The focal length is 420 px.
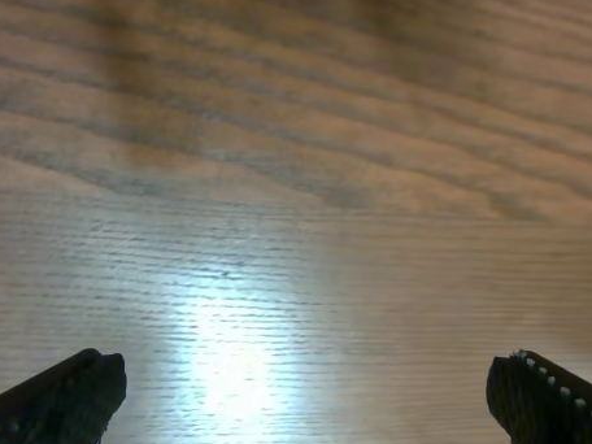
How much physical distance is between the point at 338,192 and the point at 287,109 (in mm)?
41

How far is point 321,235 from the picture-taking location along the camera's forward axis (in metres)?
0.19

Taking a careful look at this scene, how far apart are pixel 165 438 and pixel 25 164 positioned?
13.9 centimetres

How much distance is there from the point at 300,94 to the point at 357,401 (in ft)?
0.52

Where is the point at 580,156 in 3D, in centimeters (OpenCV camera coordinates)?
(13.8, -3.2, 19.8)

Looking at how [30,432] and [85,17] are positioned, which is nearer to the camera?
[30,432]

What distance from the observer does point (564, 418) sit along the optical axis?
7.6 cm

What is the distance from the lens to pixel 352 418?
0.732 ft

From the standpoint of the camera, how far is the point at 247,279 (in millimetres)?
186

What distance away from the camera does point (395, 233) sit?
192 mm

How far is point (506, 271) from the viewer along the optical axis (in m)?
0.21

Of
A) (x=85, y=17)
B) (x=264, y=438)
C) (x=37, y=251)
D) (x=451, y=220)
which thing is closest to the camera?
(x=85, y=17)

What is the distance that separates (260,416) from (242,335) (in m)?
0.05

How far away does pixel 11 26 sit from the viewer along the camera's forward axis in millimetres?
141

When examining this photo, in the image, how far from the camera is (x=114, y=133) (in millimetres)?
157

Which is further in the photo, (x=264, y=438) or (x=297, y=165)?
(x=264, y=438)

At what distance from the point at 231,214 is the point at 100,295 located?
6.3 centimetres

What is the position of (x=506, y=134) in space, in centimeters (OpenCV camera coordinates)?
(9.5, -4.0, 18.7)

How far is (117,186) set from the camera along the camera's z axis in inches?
6.43

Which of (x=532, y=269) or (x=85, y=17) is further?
(x=532, y=269)

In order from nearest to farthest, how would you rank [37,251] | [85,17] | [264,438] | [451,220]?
[85,17] < [37,251] < [451,220] < [264,438]

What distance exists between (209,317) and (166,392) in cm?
4.3

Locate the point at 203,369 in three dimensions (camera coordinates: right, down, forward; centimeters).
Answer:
(-4.3, 6.8, 19.6)
